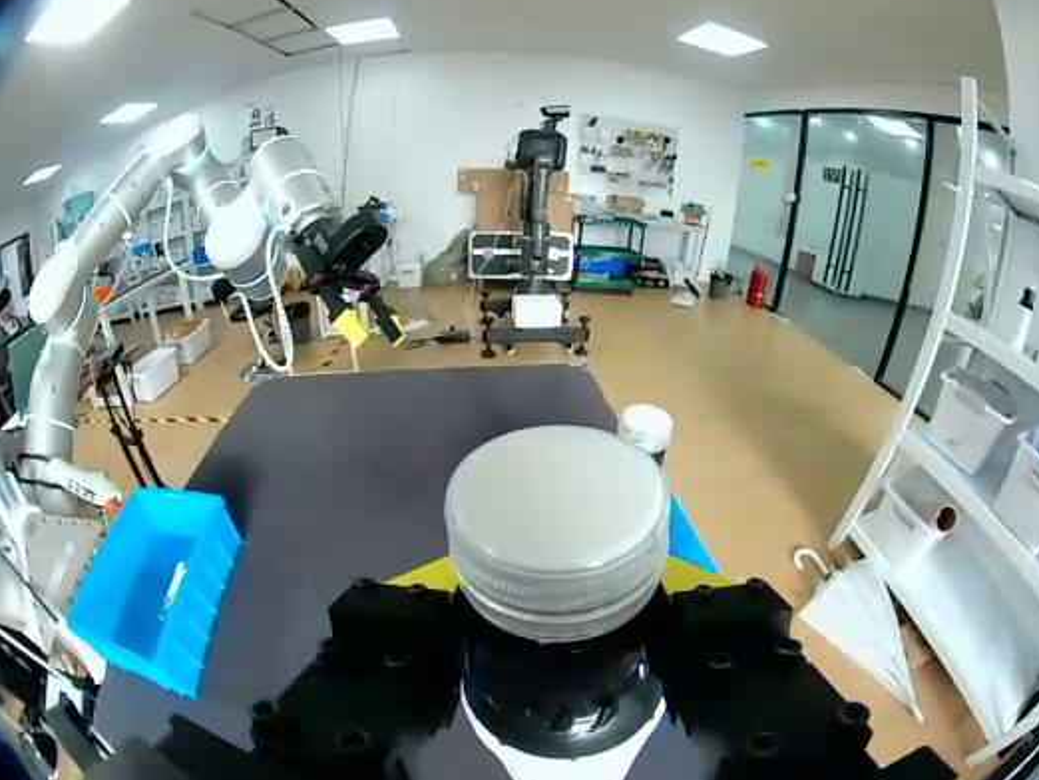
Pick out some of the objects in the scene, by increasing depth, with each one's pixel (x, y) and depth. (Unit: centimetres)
1. white umbrella: [852, 609], 102.7 cm
2. white plastic basket: [902, 536], 103.9 cm
3. cardboard box: [496, 192], 355.6 cm
4. white pegboard: [631, 156], 389.8 cm
5. red fire extinguisher: [759, 277], 397.6 cm
6. cardboard box: [620, 203], 413.8 cm

